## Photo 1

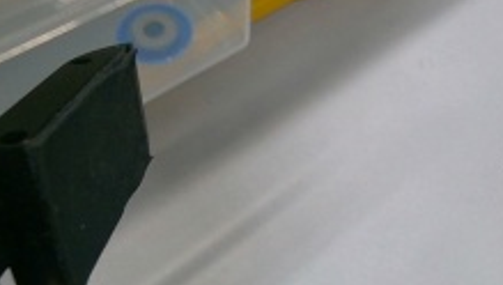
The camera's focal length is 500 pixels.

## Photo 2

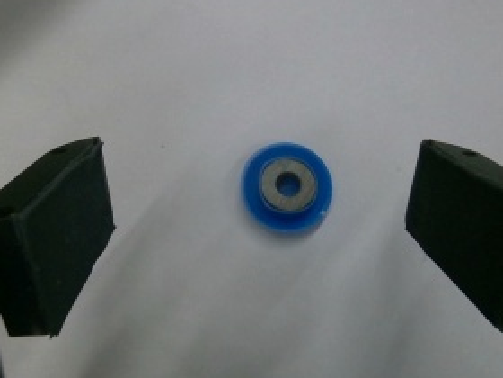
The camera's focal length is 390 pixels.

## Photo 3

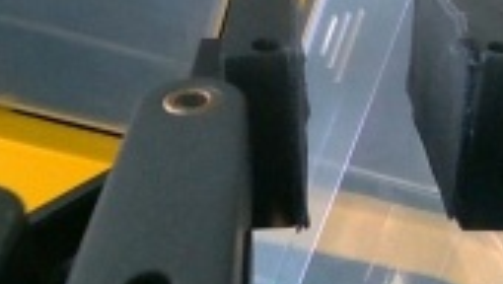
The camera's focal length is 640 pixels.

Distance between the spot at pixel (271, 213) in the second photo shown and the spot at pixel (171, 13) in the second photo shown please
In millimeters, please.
Approximately 86 millimetres.
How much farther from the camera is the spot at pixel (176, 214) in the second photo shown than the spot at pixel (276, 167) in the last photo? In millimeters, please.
37 millimetres.
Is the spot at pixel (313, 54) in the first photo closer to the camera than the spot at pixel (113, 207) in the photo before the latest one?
No.
